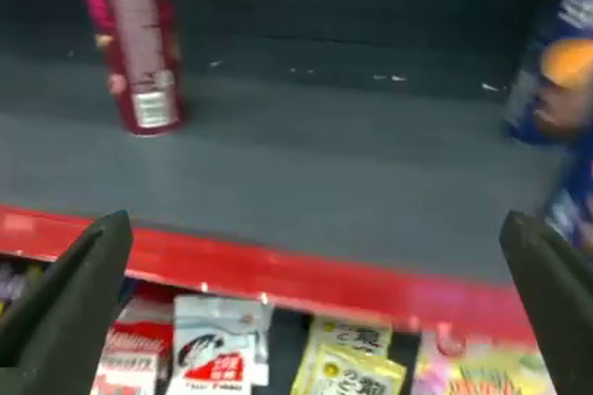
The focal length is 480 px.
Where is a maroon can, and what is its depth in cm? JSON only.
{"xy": [129, 5], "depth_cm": 38.0}
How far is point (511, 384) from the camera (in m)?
0.564
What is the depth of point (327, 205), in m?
0.379
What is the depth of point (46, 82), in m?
0.573
